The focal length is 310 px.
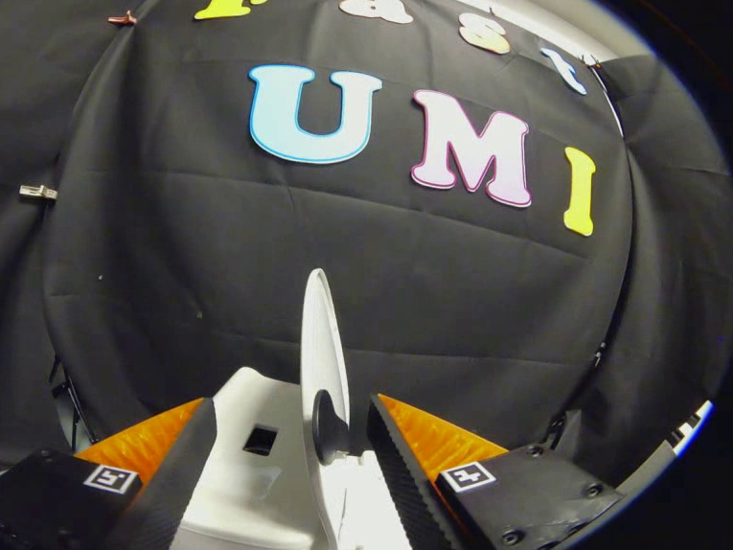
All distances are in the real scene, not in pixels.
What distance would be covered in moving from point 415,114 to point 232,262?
0.619 m

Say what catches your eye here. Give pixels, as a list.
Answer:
- dark round bumper (330,426)
- white toilet lid (324,342)

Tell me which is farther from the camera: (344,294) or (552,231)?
(552,231)

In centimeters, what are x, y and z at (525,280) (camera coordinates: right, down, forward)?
(45.6, 1.5, 81.3)

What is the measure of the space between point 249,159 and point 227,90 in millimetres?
237

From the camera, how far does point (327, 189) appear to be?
681 millimetres

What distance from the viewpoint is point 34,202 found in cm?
43.2

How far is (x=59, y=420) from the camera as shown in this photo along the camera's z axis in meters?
0.494

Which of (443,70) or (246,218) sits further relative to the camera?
(443,70)

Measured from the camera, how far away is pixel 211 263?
0.633 m

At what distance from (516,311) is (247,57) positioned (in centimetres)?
107.1

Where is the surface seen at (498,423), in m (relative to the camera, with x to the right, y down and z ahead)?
(0.473, 0.551, 0.874)

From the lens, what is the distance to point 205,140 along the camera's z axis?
598mm

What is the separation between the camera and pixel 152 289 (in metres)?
0.618

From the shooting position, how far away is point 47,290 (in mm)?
493

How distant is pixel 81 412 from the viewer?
1.855ft

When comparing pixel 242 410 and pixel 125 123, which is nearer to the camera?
pixel 242 410

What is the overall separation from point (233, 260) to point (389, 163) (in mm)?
446
